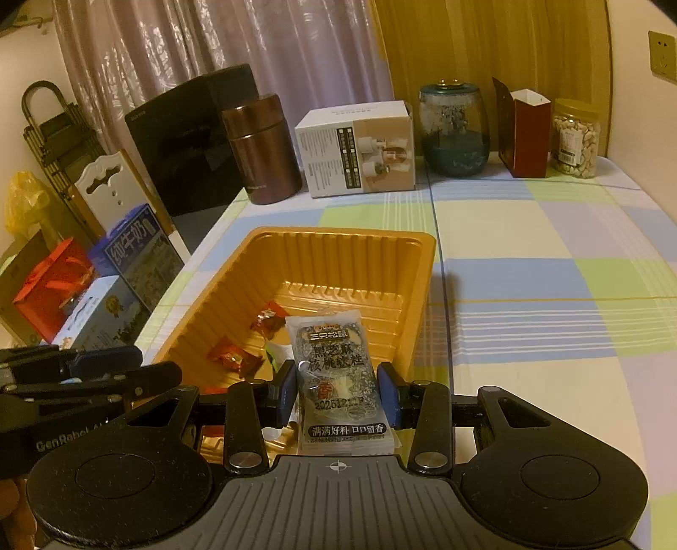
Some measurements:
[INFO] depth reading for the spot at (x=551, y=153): 475 millimetres.
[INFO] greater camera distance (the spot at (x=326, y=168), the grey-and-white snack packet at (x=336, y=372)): The spot at (x=326, y=168).
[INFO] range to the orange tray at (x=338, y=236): 331 millimetres.
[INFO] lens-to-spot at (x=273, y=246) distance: 366 millimetres.
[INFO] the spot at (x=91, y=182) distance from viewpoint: 954 millimetres.
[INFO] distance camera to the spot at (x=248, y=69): 766 millimetres.
